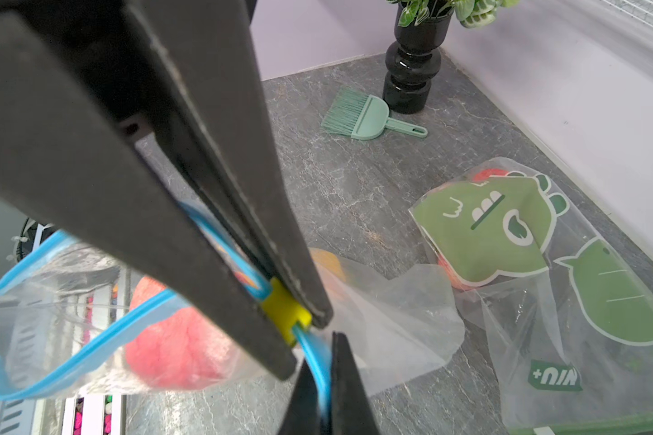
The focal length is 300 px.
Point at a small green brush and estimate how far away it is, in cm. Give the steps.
Position in the image: (356, 118)
Opposite edges: (331, 107), (423, 137)
Apparent span = √((423 − 331)² + (137 − 107)²) = 97 px
Real span ≈ 18.6 cm
Depth = focal length × real span ÷ apparent span = 300 × 18.6 ÷ 97 = 57.5 cm
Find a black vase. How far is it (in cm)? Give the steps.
Position in the image: (414, 54)
Opposite edges: (386, 51), (440, 63)
Apparent span = √((440 − 386)² + (63 − 51)²) = 55 px
Real span ≈ 10.0 cm
Depth = focal length × real span ÷ apparent span = 300 × 10.0 ÷ 55 = 54.5 cm
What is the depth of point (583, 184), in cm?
51.6
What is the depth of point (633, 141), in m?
0.45
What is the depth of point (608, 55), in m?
0.46
